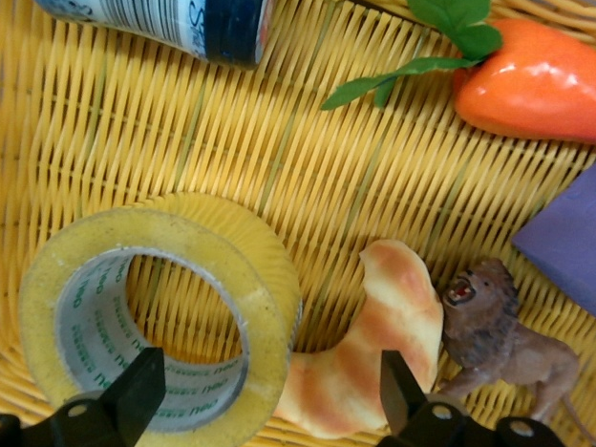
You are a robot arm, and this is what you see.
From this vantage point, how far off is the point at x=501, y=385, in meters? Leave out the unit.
0.208

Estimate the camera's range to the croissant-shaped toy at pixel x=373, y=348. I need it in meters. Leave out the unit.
0.178

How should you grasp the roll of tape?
Pinch the ring's wall, with one finger inside the hole

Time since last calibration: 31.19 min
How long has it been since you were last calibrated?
It has been 31.19 minutes since the last calibration.

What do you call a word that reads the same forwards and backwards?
A word that reads the same in both directions is called a palindrome.

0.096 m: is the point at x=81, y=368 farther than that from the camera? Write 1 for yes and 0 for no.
1

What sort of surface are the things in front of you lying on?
A yellow woven wicker surface

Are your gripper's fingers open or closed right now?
Your gripper is open, with a gap between its two black fingers.

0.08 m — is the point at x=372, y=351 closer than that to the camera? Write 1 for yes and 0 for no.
0

